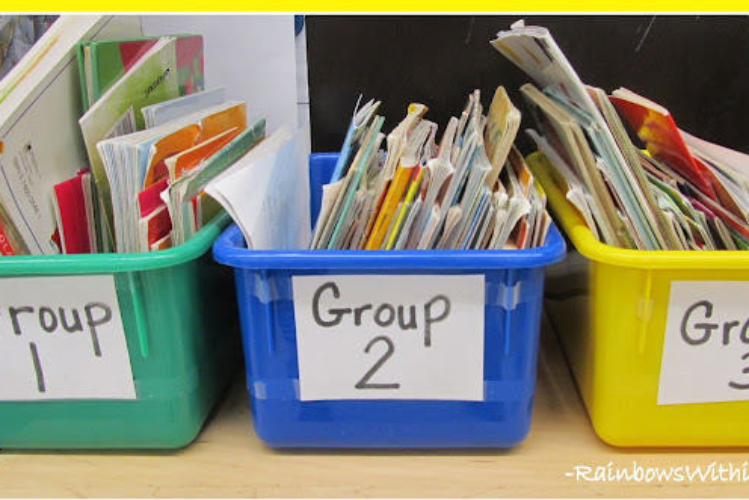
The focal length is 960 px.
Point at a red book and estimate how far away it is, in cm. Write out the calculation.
Position in the image: (662, 138)
Opposite edges: (618, 89), (716, 198)
Size in pixels = sqrt((716 - 618)**2 + (198 - 89)**2) = 147 px
Real size ~ 9.3 cm
Distance from the camera = focal length * real size / size in pixels = 960 * 9.3 / 147 = 60.7 cm
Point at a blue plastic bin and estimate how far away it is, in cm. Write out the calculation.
Position in the image: (388, 414)
Opposite edges: (243, 333), (536, 354)
Size in pixels = sqrt((536 - 243)**2 + (354 - 333)**2) = 294 px
Real size ~ 17.3 cm
Distance from the camera = focal length * real size / size in pixels = 960 * 17.3 / 294 = 56.5 cm
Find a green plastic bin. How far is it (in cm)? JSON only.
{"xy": [156, 343], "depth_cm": 56.1}
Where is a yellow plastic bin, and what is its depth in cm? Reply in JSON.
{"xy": [647, 331], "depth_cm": 55.5}
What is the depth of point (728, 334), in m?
0.555
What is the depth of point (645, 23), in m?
0.739
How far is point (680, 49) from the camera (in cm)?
74.4
